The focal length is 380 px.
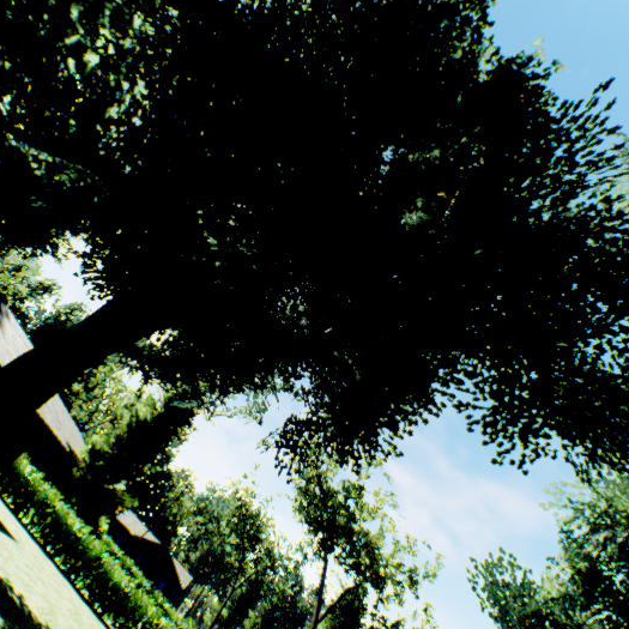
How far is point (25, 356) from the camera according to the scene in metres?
11.2

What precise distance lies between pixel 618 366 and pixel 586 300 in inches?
154

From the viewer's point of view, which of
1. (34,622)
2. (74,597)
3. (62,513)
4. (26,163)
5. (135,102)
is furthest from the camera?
(26,163)

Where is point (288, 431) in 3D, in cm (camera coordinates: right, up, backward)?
(-143, -594, -2003)

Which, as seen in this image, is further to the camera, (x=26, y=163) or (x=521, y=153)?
(x=26, y=163)

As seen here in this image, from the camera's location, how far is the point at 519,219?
1387 centimetres

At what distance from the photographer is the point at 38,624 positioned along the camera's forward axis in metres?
11.0

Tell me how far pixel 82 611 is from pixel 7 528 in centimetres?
484

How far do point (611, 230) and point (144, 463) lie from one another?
43.8 m

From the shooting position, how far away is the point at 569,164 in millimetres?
13999

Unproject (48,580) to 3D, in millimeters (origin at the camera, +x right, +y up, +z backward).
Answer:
(-11057, -10940, -15939)

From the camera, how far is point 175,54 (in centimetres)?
810

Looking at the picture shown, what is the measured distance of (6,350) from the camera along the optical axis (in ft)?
54.3

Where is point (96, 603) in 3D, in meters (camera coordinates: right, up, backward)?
(-12.13, -15.86, -21.53)

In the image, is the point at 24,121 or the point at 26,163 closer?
the point at 24,121

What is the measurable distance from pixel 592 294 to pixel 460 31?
435 inches

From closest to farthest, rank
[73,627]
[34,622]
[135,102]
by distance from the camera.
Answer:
[135,102], [34,622], [73,627]

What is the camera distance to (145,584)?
1608 inches

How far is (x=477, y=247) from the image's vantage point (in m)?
12.3

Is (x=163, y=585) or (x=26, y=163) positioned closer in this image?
(x=26, y=163)

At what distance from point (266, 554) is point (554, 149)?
71.5 m

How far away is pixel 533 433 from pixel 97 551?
22.5 meters

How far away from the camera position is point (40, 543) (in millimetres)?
20552
